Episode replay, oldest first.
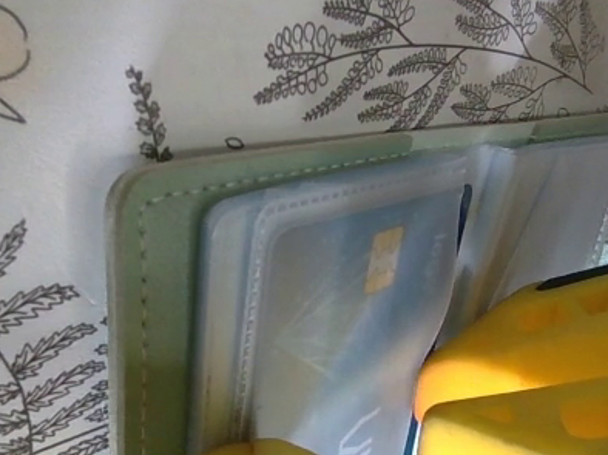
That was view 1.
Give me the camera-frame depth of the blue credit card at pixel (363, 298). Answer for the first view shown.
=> 10.2 centimeters
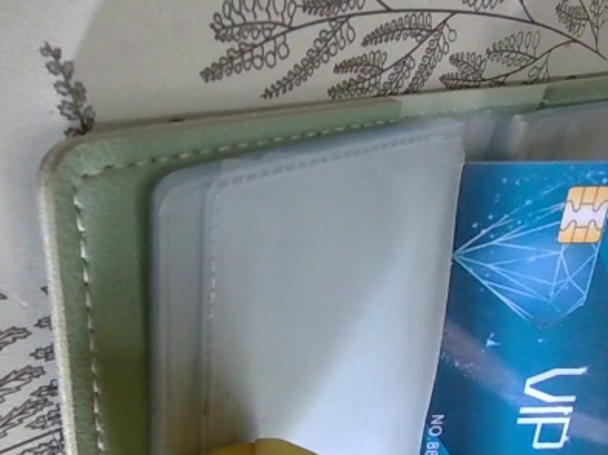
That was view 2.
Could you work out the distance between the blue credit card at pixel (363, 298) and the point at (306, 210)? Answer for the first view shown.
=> 2.4 centimeters
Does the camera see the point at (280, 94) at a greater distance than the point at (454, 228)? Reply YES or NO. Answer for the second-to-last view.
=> NO
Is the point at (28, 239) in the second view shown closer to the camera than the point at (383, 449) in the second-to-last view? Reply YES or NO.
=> YES
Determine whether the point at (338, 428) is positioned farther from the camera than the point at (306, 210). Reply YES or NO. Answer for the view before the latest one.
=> YES
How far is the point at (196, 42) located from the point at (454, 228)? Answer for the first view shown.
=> 6.5 centimeters
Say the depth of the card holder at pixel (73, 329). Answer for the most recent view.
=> 6.9 centimeters
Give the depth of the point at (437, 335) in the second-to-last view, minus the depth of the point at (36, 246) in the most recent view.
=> 6.4 centimeters
